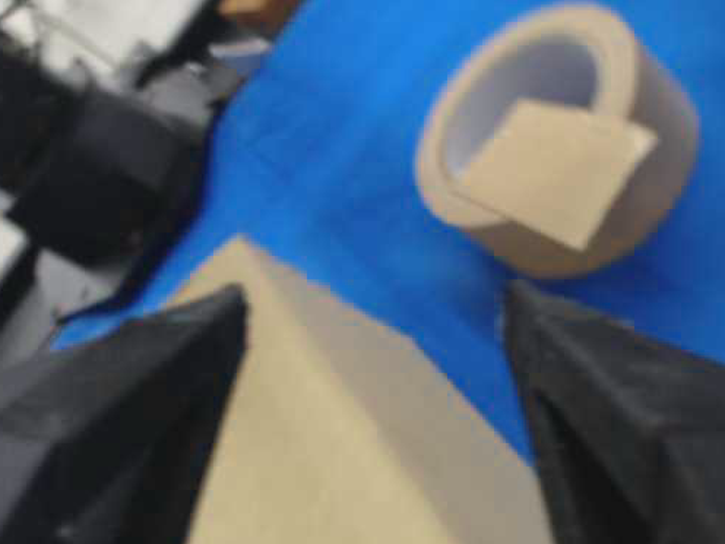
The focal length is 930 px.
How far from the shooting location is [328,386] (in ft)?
0.885

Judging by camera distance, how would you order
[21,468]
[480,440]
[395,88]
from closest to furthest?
[21,468], [480,440], [395,88]

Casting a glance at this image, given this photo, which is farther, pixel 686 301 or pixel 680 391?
pixel 686 301

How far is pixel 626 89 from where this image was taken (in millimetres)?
333

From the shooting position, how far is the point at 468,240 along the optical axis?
16.71 inches

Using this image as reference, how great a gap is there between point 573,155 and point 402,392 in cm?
10.6

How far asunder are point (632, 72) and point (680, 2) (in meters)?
0.094

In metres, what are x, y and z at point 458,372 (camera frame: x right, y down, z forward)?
(0.040, 0.042, 0.388)

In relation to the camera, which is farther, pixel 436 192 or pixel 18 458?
pixel 436 192

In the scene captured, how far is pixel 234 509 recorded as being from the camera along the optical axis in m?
0.270

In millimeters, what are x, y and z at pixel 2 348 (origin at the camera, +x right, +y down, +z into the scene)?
(-286, 61, 736)

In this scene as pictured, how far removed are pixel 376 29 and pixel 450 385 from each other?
0.937 feet

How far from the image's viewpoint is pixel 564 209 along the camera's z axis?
1.055ft

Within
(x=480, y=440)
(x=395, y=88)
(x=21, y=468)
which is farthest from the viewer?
(x=395, y=88)

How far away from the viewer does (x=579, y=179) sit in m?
0.324

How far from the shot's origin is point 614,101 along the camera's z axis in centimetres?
33.4

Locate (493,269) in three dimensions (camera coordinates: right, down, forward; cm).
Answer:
(5.7, -0.1, 40.3)

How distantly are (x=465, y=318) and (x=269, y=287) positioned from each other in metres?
0.114

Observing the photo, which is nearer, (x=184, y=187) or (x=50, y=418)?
(x=50, y=418)

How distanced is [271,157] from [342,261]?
0.136m

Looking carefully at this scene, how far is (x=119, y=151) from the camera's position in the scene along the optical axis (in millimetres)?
633

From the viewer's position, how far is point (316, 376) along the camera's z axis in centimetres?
27.6

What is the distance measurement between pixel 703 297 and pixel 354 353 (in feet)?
0.407
